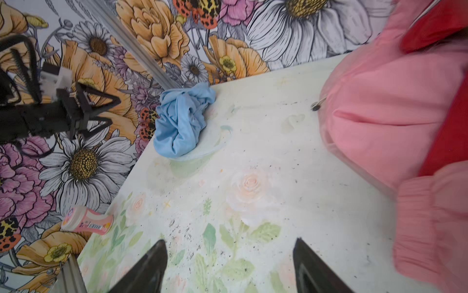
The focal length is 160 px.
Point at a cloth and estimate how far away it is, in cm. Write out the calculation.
Position in the image: (181, 123)
Endpoints: (166, 157), (191, 87)
Size in the image = √((191 − 166)² + (157 − 87)²) = 74 px
Physical size ≈ 22.1 cm
Distance from the camera = focal length × physical size / size in the image = 160 × 22.1 / 74 = 47.8 cm
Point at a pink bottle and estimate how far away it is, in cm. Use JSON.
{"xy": [82, 220], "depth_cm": 46.3}
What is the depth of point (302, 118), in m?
0.344
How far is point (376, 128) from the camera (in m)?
0.209
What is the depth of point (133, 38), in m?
0.641
